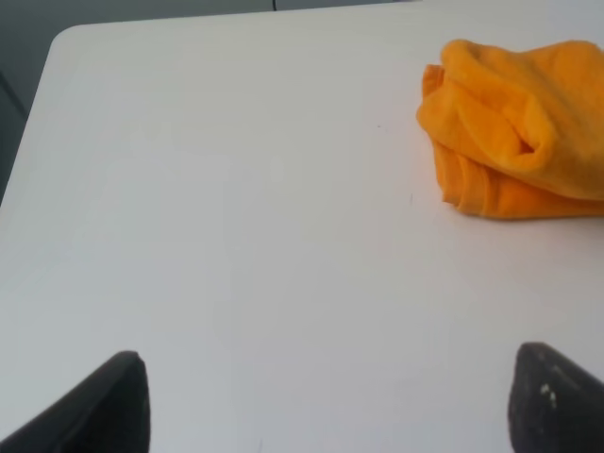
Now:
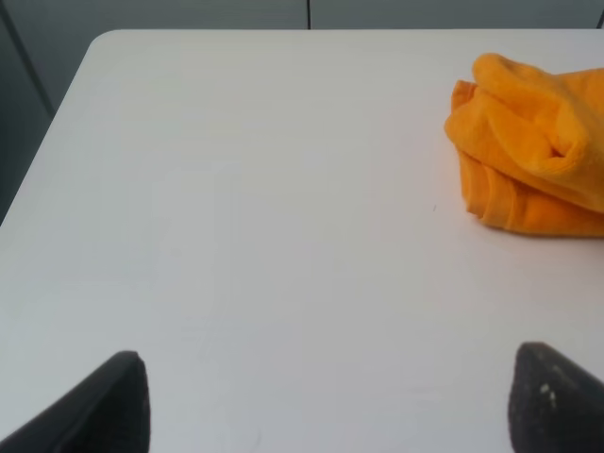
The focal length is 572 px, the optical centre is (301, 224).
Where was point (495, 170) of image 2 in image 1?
[468, 158]
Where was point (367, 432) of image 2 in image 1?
[362, 429]
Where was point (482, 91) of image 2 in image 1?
[451, 80]
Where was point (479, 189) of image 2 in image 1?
[454, 179]
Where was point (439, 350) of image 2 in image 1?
[424, 343]
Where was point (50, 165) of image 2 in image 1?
[29, 183]
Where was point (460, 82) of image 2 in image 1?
[429, 66]
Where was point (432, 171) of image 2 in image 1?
[408, 159]
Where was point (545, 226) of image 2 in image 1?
[518, 212]
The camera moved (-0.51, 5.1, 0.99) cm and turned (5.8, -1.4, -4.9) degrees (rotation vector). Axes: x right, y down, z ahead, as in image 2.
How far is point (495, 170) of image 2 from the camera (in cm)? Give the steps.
Same point in image 1: (468, 158)
Lens distortion: small
Without the rotation = (468, 158) rotated by (-5.8, 1.4, 4.9) degrees = (485, 231)
Disparity in y = 231 - 170 = 61 px
Pixels from centre = 231 - 224 = 7 px
Depth = (focal length * move down - pixels from centre * move ahead) / disparity = (572 * 5.1 - 7 * 0.99) / 61 = (2917.2 - 6.93) / 61 = 2910.27 / 61 = 47.7 cm
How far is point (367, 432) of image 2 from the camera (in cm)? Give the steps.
Same point in image 1: (362, 429)
Lens distortion: small
Without the rotation = (362, 429) rotated by (-5.8, 1.4, 4.9) degrees = (358, 503)
Disparity in y = 503 - 432 = 71 px
Pixels from centre = 503 - 224 = 279 px
Depth = (focal length * move down - pixels from centre * move ahead) / disparity = (572 * 5.1 - 279 * 0.99) / 71 = (2917.2 - 276.21) / 71 = 2640.99 / 71 = 37.2 cm
